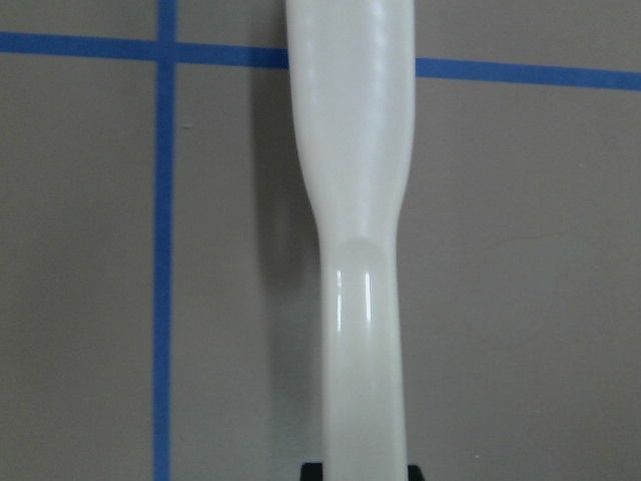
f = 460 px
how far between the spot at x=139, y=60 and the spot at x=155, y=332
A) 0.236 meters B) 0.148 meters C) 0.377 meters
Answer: B
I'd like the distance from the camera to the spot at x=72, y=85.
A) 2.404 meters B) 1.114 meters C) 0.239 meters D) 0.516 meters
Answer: C
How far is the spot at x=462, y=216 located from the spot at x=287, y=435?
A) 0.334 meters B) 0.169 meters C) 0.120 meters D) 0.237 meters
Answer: B
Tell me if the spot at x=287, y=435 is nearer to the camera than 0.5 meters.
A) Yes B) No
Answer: A
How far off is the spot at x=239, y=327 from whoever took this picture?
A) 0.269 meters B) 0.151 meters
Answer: A
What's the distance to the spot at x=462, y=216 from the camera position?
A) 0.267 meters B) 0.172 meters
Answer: A
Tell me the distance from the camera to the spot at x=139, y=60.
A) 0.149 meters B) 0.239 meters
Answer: B
